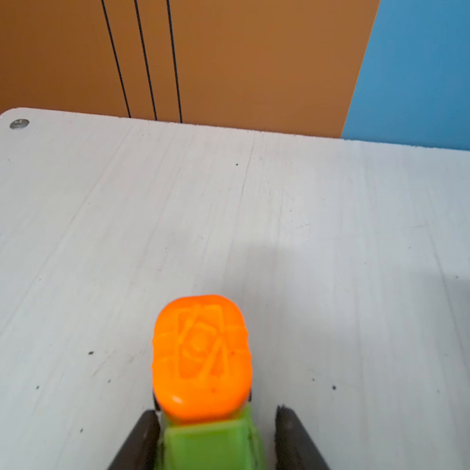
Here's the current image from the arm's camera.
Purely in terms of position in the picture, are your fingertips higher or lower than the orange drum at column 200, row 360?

Lower

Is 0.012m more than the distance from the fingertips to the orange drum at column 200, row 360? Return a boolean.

False

